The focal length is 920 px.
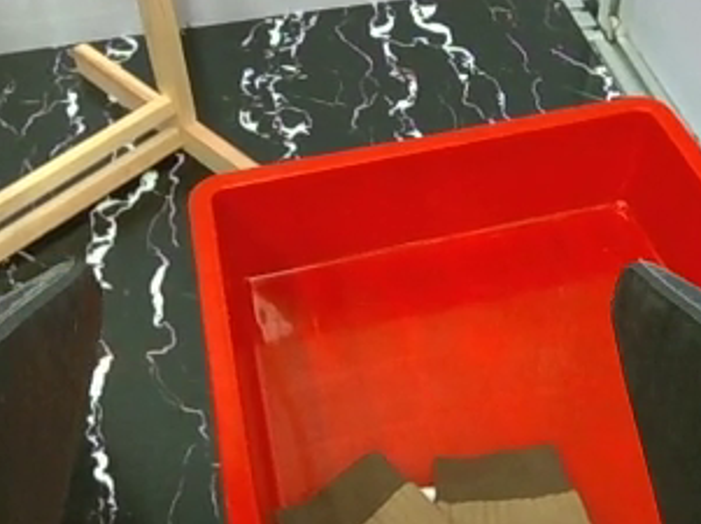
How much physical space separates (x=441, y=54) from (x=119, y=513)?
42.5 cm

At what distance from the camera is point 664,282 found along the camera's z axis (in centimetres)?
12.9

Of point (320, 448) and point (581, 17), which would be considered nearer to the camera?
point (320, 448)

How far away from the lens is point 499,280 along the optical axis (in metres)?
0.558

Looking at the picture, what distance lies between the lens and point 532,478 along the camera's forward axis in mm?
461

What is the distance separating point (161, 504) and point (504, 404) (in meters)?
0.186

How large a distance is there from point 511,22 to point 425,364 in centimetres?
35.4

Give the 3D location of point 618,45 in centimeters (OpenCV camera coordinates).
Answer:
(22.6, -18.2, 75.2)

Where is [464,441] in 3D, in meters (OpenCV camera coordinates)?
(0.059, 0.092, 0.484)

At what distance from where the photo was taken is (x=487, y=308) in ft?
1.781

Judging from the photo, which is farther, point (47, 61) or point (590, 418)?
point (47, 61)

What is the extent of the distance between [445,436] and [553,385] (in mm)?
67

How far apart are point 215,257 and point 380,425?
12.4cm

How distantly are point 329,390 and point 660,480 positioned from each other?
1.269 ft

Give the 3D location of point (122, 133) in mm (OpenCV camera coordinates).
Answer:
(-155, -88, 618)

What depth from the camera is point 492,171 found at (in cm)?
55.1

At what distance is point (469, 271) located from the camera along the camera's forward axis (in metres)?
0.563

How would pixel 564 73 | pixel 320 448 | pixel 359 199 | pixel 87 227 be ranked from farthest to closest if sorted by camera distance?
pixel 564 73
pixel 87 227
pixel 359 199
pixel 320 448

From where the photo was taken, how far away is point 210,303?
1.517 ft

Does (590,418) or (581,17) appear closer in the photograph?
(590,418)

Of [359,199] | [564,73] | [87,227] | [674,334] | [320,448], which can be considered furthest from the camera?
[564,73]

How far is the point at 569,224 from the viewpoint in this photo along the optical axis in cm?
58.4

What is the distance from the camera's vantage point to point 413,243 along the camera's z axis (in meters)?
0.575
